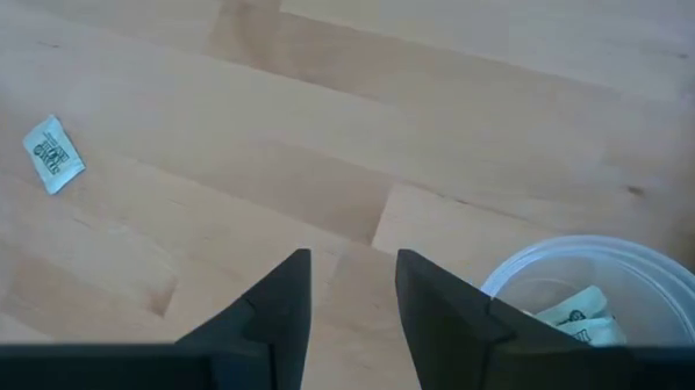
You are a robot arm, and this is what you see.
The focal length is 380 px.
> Tell me how far the end effector's fingertips are from the small green packet at (56, 158). (Unit: cm) Digits only.
29.7
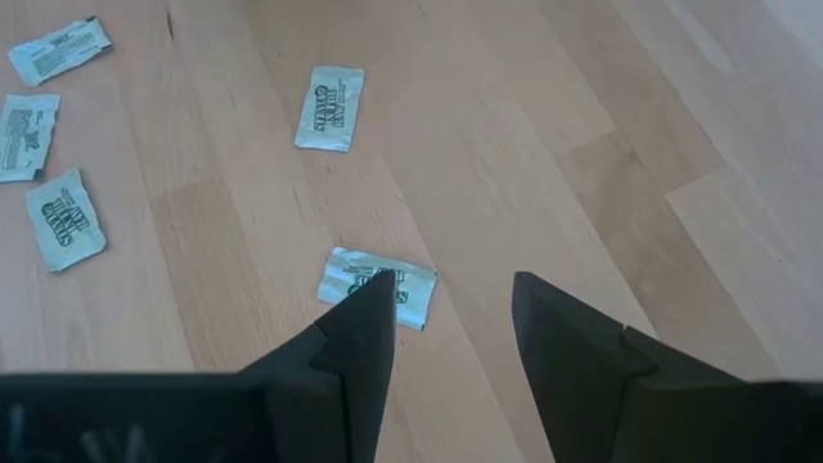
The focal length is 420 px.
> Tell me how far the end effector's fingertips are from the table packet at (332, 97). (Unit: cm) Digits only.
20.3
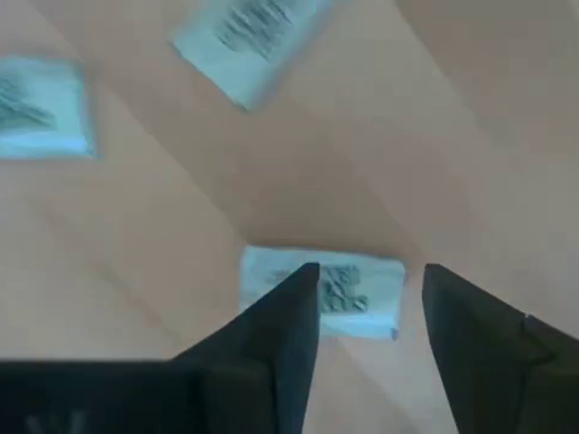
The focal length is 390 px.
> Tell me how far the end effector's fingertips are from the green packet at (17, 95). (Unit: cm) Digits only.
13.5
